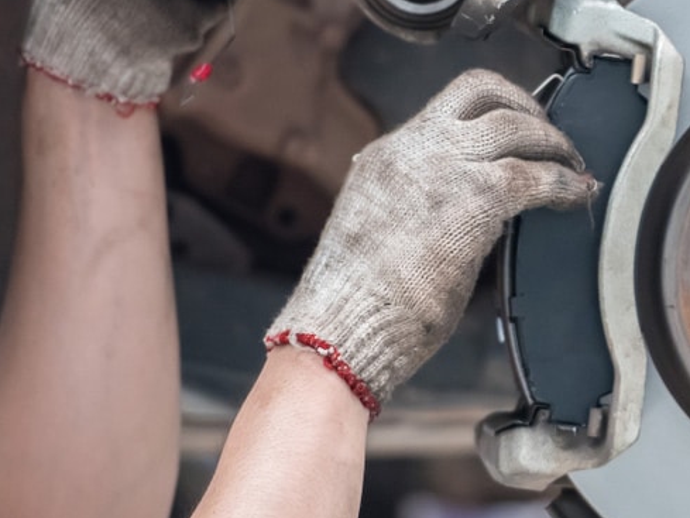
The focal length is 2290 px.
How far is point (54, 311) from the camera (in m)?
1.103
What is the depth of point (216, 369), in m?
1.267
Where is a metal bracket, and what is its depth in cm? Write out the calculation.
Location: (620, 233)
Opposite edges: (565, 474), (632, 13)
Size in the image = √((632 − 565)² + (474 − 13)²) = 466 px
True size ≈ 19.0 cm
Depth = focal length × true size ÷ size in the image = 2290 × 19.0 ÷ 466 = 93.4 cm
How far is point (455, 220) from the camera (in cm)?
92.1
